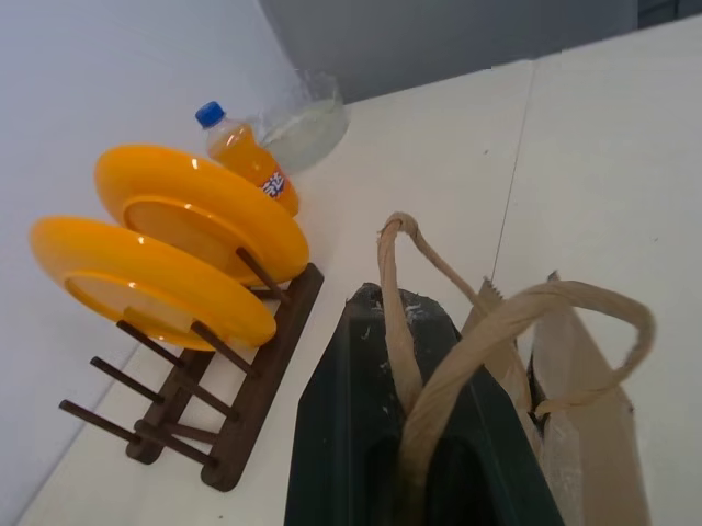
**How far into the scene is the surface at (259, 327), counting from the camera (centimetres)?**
34.5 centimetres

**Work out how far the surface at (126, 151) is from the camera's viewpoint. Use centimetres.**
31.0 centimetres

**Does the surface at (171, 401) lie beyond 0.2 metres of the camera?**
Yes

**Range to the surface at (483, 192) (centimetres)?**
42.3 centimetres

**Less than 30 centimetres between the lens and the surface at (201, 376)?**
No

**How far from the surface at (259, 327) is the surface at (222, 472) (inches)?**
4.4 inches

